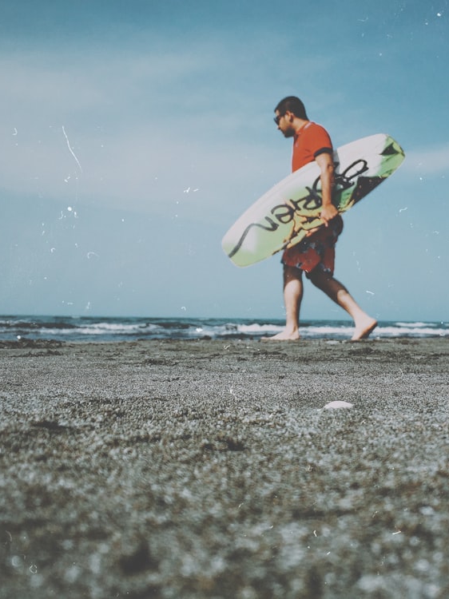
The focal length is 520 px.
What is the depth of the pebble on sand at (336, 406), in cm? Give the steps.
Opposite edges: (324, 406), (353, 404)
Actual span ~ 8.1 cm
Span in pixels = sqrt((353 - 324)**2 + (406 - 404)**2) = 29 px
Distance = focal length * actual span / span in pixels = 520 * 8.1 / 29 = 145.2 cm
